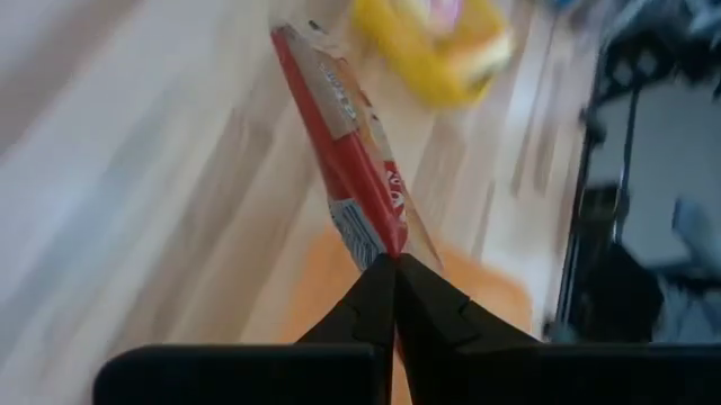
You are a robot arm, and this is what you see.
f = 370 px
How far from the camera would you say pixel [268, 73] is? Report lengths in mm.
314 millimetres.
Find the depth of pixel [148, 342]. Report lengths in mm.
234 millimetres.
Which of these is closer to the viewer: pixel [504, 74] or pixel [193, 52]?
Pixel [193, 52].
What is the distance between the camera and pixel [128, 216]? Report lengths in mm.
244 millimetres.
